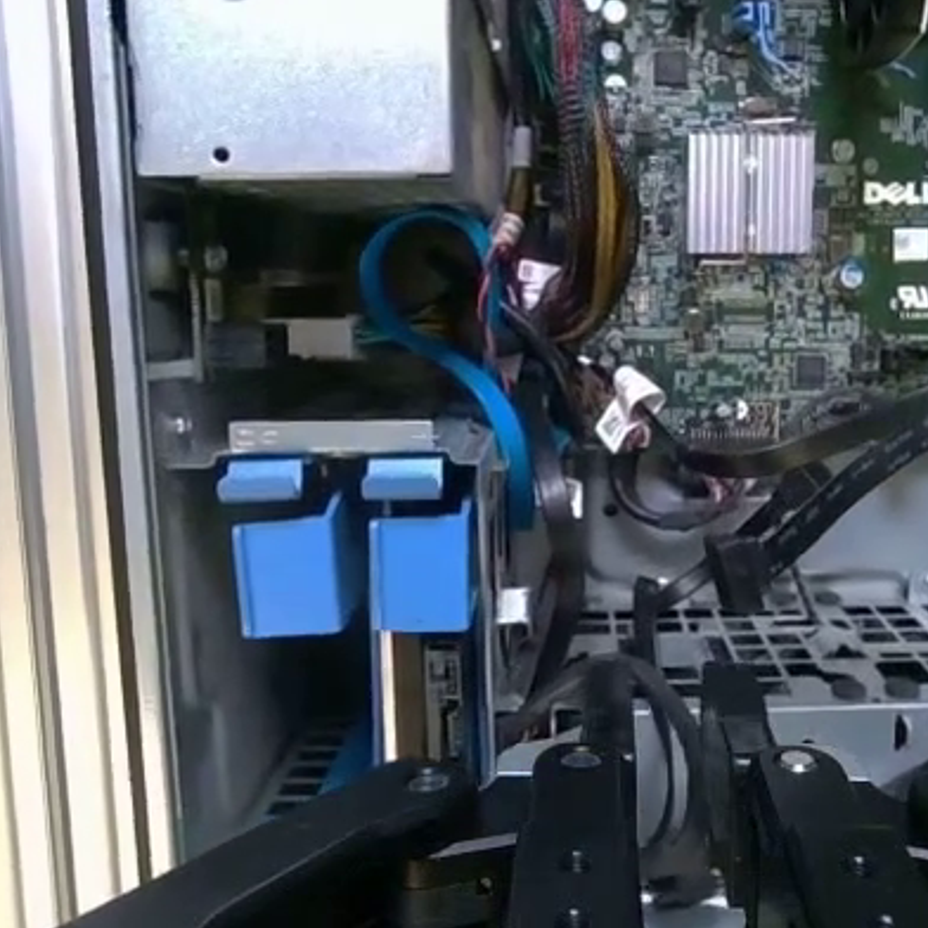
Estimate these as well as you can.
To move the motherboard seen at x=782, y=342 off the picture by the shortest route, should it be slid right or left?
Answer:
right
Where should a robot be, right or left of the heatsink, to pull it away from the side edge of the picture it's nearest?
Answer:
left
